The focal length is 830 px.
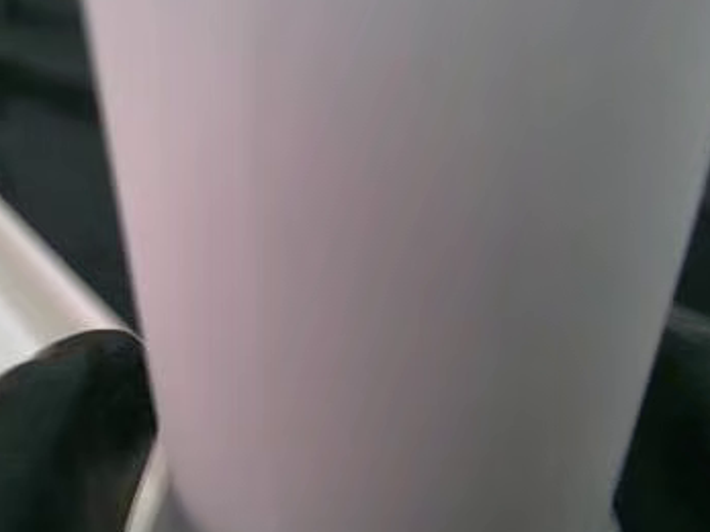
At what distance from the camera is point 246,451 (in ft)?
0.188

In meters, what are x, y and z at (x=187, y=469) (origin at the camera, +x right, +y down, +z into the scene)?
(-0.013, 0.015, 0.062)

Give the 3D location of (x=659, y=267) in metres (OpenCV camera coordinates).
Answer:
(0.020, 0.000, 0.057)

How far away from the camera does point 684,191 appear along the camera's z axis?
0.057 m

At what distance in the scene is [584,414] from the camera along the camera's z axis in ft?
0.192

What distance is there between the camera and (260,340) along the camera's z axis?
0.053m

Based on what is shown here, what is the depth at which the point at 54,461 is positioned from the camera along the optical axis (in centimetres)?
6.7

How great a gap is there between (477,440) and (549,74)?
0.024 m

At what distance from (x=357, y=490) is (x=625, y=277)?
23 millimetres

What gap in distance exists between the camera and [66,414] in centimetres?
7.0

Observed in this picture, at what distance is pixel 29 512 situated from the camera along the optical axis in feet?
0.203

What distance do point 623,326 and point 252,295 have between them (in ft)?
0.082

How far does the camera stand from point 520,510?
0.196 feet

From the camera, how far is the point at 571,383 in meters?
0.057

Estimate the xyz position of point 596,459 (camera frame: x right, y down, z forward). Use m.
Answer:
(0.018, 0.014, 0.062)
